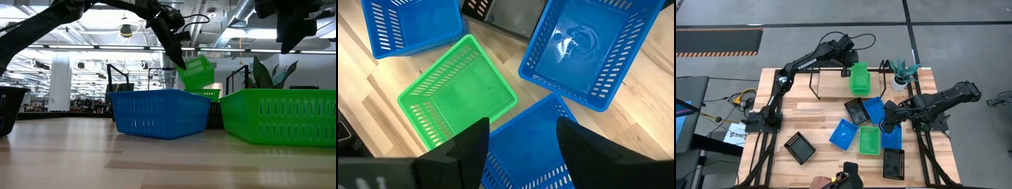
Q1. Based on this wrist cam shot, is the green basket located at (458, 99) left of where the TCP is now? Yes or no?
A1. yes

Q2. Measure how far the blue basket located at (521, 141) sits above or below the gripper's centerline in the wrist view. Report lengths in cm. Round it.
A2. down: 11cm

